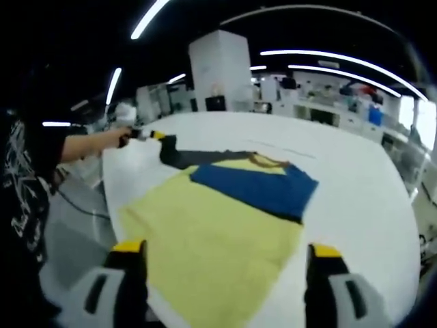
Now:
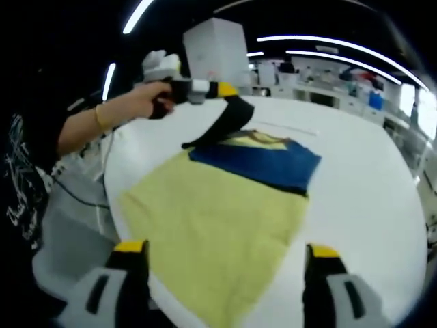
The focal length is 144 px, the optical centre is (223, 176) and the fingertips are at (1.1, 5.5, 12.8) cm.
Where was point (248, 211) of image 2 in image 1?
[244, 236]
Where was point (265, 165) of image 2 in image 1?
[264, 190]
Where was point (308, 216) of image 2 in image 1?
[303, 243]
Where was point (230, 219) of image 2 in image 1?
[227, 242]
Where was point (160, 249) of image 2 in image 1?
[159, 264]
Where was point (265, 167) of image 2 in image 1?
[263, 193]
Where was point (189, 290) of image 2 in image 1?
[187, 305]
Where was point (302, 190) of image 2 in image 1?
[297, 217]
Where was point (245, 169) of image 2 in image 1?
[243, 193]
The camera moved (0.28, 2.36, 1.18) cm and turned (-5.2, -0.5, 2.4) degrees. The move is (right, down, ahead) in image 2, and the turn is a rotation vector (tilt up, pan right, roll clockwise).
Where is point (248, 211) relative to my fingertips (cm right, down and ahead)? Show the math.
In image 1: (244, 236)
Lens distortion: small
Without the rotation = (244, 236) rotated by (5.2, 0.5, -2.4) degrees = (247, 220)
Parallax in y = 220 - 211 = 9 px, too small to triangulate
Estimated depth ~ 22.0 cm
Right of the camera ~ 3.9 cm
Down from the camera ~ 5.5 cm
From the fingertips = (right, down, depth) - fingertips = (3.9, 5.5, 22.0) - (1.1, 5.5, 12.8) = (2.8, 0.0, 9.2) cm
Is that point where the fingertips would close? no
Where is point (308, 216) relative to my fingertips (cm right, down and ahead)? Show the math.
In image 1: (303, 243)
Lens distortion: too large to triangulate
Estimated depth ~ 18.8 cm
Right of the camera ~ 13.2 cm
Down from the camera ~ 6.3 cm
From the fingertips = (right, down, depth) - fingertips = (13.2, 6.3, 18.8) - (1.1, 5.5, 12.8) = (12.1, 0.8, 6.0) cm
Is that point where the fingertips would close? no
